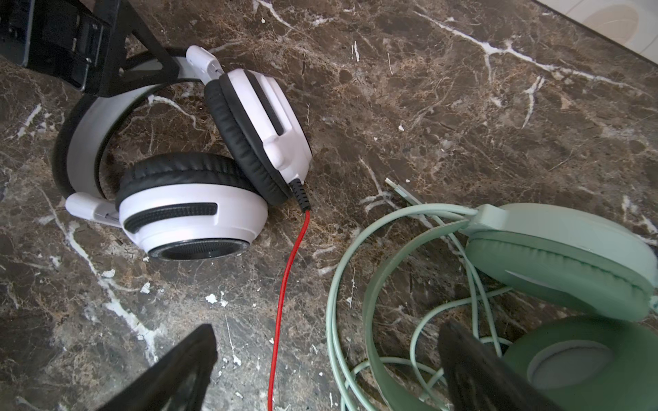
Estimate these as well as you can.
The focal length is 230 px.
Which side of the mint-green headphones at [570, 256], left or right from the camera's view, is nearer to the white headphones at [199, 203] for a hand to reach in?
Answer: left
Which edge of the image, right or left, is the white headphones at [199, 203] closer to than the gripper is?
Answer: left
